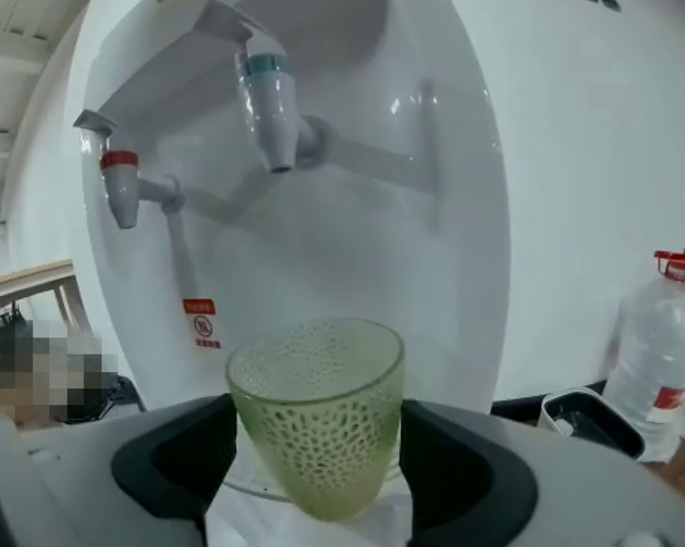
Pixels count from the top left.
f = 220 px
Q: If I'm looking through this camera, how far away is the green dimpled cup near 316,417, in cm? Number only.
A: 5.7
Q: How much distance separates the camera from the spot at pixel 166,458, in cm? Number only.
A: 3.5
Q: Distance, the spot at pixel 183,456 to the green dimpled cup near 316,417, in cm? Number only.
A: 4.0
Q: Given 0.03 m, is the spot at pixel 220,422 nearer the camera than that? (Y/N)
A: N
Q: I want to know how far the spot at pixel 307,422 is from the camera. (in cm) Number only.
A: 5.7
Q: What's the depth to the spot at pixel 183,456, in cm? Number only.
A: 4.1
